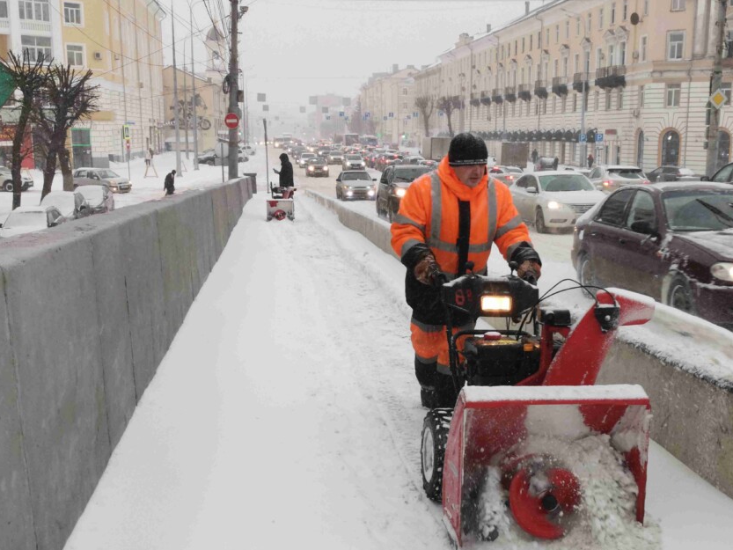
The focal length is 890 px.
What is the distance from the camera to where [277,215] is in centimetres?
2539

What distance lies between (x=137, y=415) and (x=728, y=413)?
375 centimetres

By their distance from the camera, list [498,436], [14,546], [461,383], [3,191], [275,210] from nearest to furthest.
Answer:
[14,546] → [498,436] → [461,383] → [275,210] → [3,191]

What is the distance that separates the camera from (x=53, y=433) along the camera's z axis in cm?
380

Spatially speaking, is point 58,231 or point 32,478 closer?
point 32,478

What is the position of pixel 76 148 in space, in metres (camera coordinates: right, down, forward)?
(-21.33, -9.28, 68.61)

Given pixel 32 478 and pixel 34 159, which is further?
pixel 34 159

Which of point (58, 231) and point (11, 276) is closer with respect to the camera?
point (11, 276)

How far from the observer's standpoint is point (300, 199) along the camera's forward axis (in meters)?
39.9

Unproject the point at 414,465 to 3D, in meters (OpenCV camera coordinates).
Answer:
(0.28, 1.09, 5.02)

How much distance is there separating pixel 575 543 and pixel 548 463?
393 mm

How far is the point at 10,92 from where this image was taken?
117ft

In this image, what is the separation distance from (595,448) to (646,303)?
0.71 metres

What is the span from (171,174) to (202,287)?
910 inches

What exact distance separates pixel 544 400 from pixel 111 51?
76.9m

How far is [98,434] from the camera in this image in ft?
15.6

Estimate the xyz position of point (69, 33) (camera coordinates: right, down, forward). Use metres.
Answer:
(-22.60, -18.42, 71.60)

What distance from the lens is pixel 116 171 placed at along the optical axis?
67.1 meters

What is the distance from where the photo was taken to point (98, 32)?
73.1m

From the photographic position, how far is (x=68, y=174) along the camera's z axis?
143 feet

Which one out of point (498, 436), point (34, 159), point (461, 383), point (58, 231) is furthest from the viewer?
point (34, 159)

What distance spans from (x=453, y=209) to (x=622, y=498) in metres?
1.84

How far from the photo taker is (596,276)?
10789 mm
